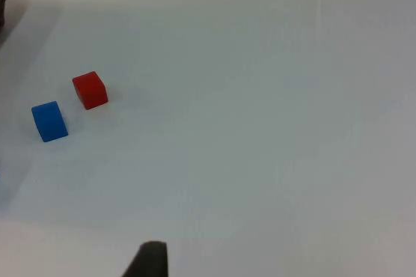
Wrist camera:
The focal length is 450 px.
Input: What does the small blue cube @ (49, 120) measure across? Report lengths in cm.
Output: roughly 3.0 centimetres
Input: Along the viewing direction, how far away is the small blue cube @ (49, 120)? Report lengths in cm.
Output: roughly 49.5 centimetres
